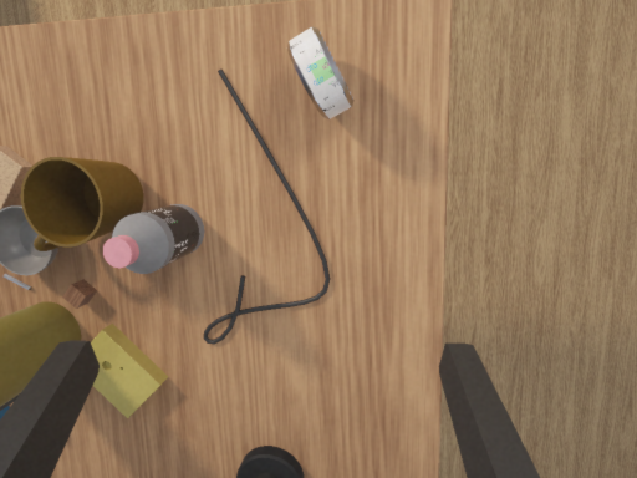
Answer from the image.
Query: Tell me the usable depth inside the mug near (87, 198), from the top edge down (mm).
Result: 87 mm
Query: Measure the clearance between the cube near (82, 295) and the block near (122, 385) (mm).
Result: 42 mm
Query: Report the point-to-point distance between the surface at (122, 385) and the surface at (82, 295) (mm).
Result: 130 mm
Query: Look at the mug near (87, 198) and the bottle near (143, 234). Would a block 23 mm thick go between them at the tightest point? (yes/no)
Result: no
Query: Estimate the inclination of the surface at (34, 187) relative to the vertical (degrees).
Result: 4 degrees
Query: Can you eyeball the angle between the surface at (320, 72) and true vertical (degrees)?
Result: 80 degrees
